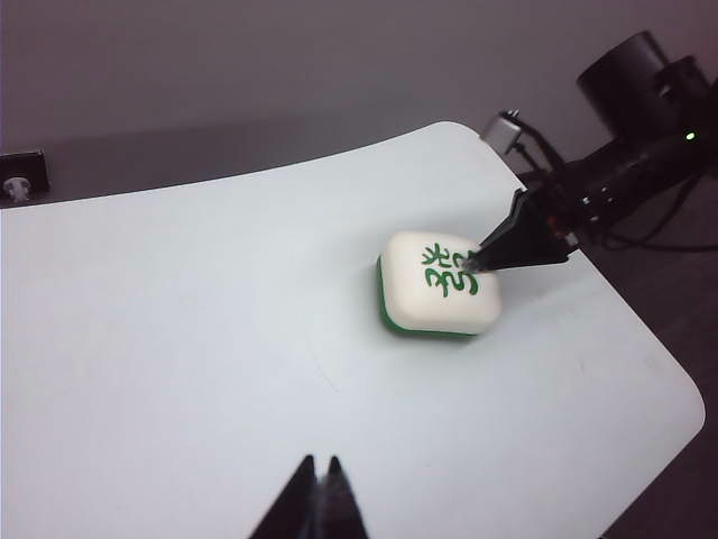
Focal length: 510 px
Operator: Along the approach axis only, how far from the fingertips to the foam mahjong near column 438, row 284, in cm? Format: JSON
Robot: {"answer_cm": 30.4}
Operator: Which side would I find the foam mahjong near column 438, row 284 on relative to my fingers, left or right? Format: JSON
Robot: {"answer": "right"}
